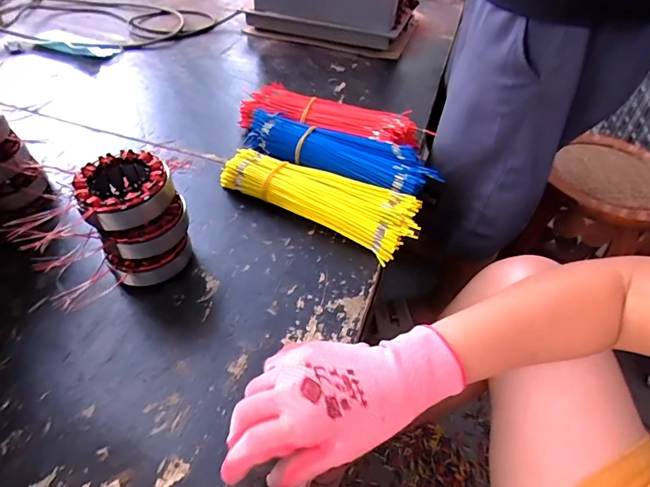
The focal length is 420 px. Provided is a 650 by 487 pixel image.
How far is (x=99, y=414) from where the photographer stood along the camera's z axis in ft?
1.160

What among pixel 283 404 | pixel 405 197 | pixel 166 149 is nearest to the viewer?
pixel 283 404

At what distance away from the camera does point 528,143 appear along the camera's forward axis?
0.557m

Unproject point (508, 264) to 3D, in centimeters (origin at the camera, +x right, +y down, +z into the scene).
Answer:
(22.8, 2.6, 53.4)

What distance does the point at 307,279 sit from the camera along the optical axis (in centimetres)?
46.5

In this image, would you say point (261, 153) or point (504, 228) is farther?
point (504, 228)

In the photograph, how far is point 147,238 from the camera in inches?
15.80

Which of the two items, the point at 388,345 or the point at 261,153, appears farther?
the point at 261,153

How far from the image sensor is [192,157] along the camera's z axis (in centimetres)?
60.1

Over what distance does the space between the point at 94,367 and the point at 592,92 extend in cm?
64.3

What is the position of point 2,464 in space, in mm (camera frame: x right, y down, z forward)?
(-252, 173, 324)

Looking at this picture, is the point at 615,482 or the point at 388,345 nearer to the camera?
the point at 388,345

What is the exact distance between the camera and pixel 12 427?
343 millimetres

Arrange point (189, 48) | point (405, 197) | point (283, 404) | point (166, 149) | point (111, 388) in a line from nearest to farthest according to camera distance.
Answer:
point (283, 404) < point (111, 388) < point (405, 197) < point (166, 149) < point (189, 48)

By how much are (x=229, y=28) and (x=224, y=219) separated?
0.606 meters

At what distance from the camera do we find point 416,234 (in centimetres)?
49.1

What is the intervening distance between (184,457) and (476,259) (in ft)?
1.740

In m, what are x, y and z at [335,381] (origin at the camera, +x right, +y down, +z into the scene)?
(0.007, 0.090, 0.279)

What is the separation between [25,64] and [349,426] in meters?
0.858

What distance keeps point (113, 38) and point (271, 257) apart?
0.707 metres

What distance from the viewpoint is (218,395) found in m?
0.369

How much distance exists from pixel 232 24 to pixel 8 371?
0.821m

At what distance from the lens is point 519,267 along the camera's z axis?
52.6cm
